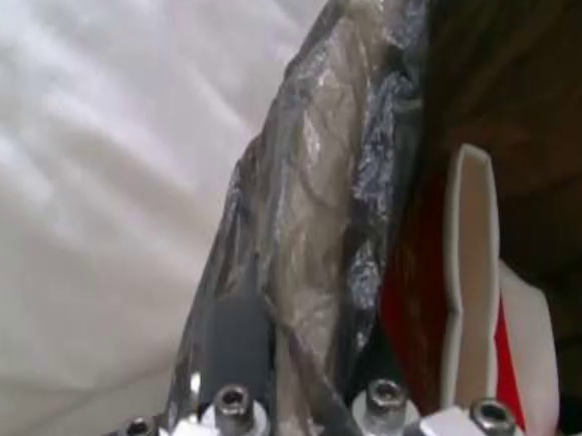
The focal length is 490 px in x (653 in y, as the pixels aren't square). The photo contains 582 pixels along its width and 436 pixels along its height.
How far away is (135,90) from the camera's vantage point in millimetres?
268

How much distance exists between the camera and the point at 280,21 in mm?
289

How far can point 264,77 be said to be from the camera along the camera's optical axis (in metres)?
0.29

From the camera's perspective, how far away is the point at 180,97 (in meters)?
0.28

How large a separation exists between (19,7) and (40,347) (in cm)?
15.7

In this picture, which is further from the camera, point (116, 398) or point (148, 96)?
point (116, 398)

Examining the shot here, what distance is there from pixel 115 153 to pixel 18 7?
0.07 m

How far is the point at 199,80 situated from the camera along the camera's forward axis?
28.1 cm

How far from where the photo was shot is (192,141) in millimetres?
289

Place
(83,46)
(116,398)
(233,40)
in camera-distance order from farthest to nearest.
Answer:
(116,398) > (233,40) > (83,46)

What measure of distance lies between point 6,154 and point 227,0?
0.447 feet

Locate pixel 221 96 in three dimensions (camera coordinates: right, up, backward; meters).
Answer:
(-0.042, 0.053, -0.288)

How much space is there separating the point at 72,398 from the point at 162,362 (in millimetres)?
67

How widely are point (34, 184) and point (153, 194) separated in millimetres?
66

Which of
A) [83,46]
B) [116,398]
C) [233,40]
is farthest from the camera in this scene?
[116,398]

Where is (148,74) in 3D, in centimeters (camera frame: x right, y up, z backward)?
(-8.0, 6.0, -26.9)

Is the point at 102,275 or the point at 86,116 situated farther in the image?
the point at 102,275

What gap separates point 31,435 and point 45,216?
6.12 inches

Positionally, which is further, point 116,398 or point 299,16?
point 116,398

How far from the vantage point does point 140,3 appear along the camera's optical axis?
0.846ft

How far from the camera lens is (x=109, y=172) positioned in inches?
10.81

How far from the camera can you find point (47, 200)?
0.27m

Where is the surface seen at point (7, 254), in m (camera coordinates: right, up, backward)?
(-0.165, -0.015, -0.267)
